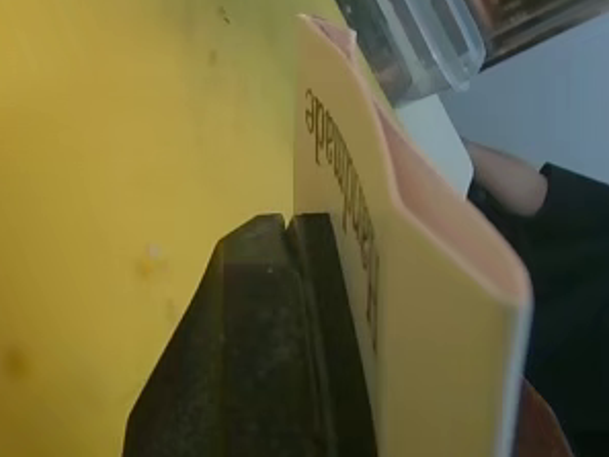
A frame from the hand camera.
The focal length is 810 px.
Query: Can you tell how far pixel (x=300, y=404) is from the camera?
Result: I'd say 6.2 cm.
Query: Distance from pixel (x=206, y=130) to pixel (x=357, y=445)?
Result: Best guess: 18.7 cm.
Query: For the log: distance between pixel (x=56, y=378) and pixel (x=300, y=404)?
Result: I get 9.4 cm.
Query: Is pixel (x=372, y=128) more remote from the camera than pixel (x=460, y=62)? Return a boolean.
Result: false
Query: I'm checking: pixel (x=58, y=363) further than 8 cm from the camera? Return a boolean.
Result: true
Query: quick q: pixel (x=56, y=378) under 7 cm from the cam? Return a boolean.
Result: false
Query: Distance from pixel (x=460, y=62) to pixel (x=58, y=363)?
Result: Approximately 37.9 cm.
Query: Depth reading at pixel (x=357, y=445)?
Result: The camera is 6.0 cm from pixel (x=357, y=445).
